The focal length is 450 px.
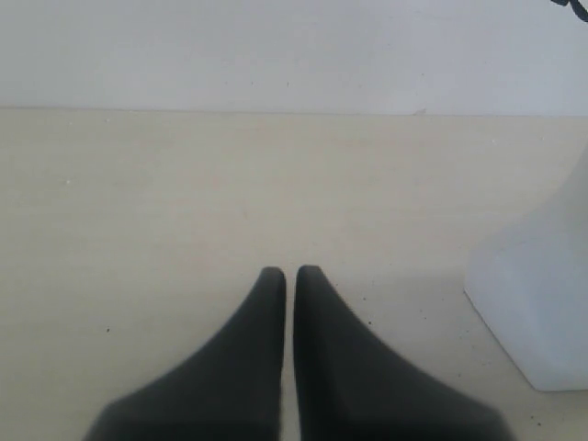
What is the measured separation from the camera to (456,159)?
625 millimetres

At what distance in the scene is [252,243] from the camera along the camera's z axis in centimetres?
43.3

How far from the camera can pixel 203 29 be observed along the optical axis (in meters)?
0.61

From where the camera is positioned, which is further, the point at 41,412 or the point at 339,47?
the point at 339,47

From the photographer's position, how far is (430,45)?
0.68 m

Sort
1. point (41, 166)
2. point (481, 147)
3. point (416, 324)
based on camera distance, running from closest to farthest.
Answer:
point (416, 324), point (41, 166), point (481, 147)

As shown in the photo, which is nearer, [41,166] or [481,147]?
[41,166]

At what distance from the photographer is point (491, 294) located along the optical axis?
0.40m

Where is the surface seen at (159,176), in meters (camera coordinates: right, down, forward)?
(-0.152, -0.026, 0.516)

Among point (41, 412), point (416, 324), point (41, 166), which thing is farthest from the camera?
point (41, 166)

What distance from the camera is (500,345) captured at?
356 mm

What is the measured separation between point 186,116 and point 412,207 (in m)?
0.35

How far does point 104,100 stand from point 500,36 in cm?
58.9

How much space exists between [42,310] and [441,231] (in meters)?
0.37

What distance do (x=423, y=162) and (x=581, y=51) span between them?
0.36m

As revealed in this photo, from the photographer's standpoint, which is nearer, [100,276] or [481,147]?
[100,276]

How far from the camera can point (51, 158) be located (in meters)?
0.53

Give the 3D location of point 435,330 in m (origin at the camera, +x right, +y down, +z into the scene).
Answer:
(0.114, 0.104, 0.363)

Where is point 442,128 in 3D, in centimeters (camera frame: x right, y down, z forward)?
(23.6, -11.2, 71.4)

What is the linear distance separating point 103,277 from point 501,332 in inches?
12.85

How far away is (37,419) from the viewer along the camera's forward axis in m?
0.28

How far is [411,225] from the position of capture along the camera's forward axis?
18.98 inches

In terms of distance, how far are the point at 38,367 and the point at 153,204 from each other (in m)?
0.20
